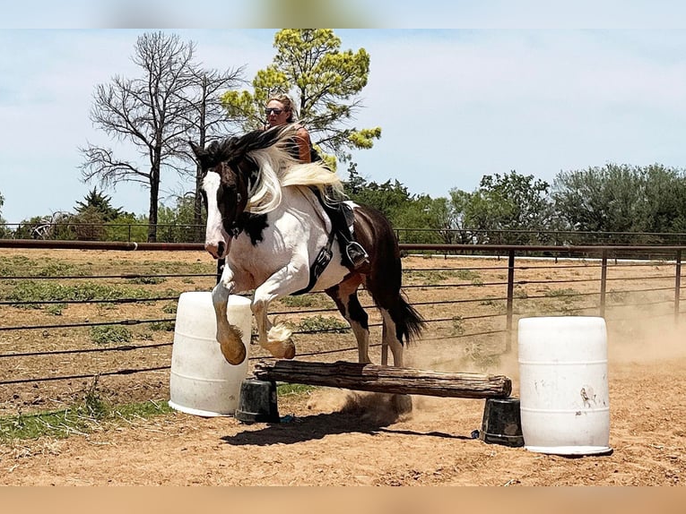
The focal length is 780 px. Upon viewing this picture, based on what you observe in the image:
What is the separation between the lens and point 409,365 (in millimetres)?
8157

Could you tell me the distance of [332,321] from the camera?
11.5 meters

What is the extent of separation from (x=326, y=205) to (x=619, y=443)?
2547mm

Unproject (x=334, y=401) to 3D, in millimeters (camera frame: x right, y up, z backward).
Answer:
(-76, -1233, -6605)

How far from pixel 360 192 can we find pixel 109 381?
32.5 m

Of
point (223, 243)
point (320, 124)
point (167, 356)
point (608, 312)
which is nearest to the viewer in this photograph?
point (223, 243)

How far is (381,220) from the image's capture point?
21.1 feet

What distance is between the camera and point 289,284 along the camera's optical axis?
5.18m

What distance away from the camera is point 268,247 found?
5.20 meters

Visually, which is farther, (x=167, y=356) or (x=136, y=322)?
(x=167, y=356)

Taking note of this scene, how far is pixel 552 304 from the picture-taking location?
15.8 meters

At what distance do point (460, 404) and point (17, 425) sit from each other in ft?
11.3

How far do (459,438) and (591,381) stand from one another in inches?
40.3

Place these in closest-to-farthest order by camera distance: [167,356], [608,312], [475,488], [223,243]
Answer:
[475,488], [223,243], [167,356], [608,312]

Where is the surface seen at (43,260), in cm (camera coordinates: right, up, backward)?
(-846, -9, -2190)

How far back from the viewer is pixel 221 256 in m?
4.78

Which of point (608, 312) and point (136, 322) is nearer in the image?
point (136, 322)

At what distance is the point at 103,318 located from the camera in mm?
10725

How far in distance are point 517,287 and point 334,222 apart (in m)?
14.0

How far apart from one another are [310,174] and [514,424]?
7.07ft

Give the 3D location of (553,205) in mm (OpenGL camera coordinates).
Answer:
(11613, 2842, -42757)

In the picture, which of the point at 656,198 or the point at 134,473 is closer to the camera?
the point at 134,473

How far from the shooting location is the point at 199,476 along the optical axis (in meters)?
4.10
